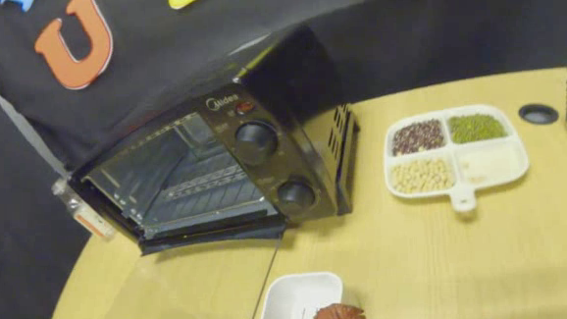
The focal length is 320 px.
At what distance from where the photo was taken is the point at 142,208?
457 millimetres

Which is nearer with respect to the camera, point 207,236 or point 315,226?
point 315,226

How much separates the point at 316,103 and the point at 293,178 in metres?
0.11

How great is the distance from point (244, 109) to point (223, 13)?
0.45 m

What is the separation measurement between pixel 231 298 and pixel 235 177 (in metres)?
0.19

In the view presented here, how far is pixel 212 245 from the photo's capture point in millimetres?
404

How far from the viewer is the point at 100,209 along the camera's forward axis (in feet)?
1.32

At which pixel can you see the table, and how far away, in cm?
(555, 281), 15.4 cm

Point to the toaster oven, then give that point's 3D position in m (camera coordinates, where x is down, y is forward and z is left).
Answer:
(212,163), at (0.004, 0.517, 0.118)

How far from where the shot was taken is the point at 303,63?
13.85 inches

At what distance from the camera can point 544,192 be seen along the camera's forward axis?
223 mm

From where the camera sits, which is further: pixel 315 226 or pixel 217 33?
pixel 217 33

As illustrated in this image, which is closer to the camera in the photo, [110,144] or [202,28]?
[110,144]

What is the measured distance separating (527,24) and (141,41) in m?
0.80

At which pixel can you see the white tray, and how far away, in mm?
(300,310), 237 mm

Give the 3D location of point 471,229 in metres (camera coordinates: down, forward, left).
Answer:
(0.067, 0.238, -0.165)

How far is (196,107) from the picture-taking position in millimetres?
260

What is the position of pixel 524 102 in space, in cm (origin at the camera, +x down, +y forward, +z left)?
(-11.0, 33.9, -31.9)

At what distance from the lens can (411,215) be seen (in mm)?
286

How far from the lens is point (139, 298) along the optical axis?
0.40m
